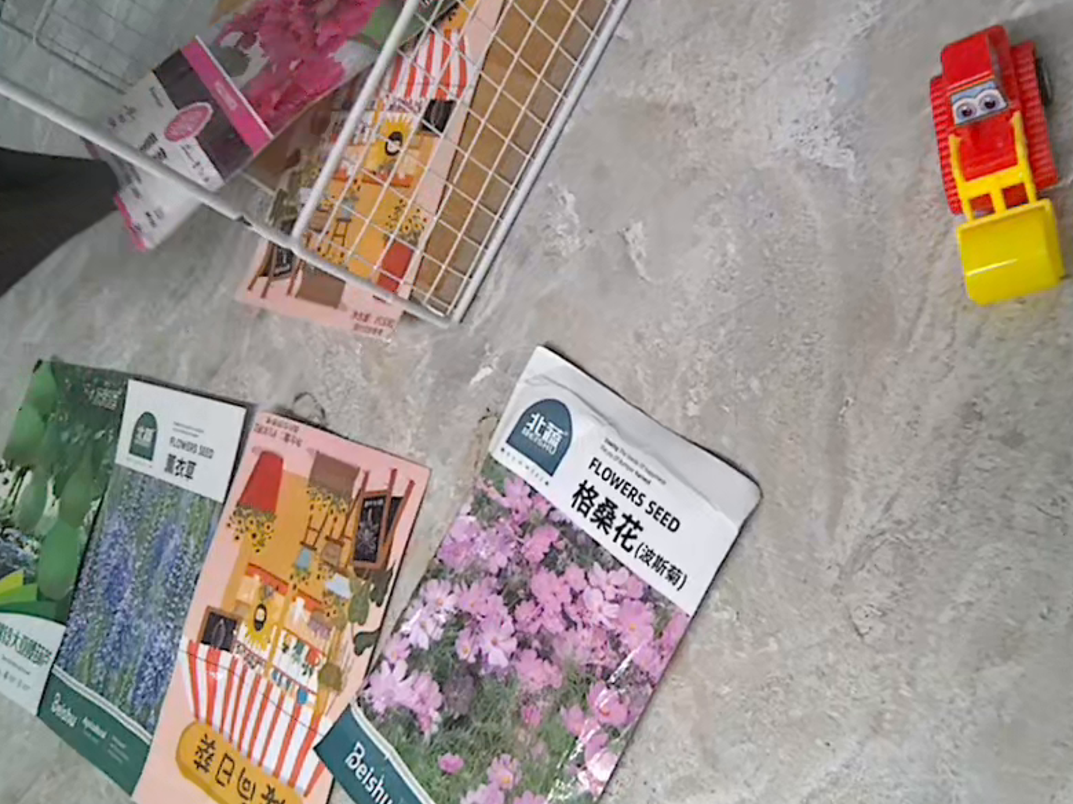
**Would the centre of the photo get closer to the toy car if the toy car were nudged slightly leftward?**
yes

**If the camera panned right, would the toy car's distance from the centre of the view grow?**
no

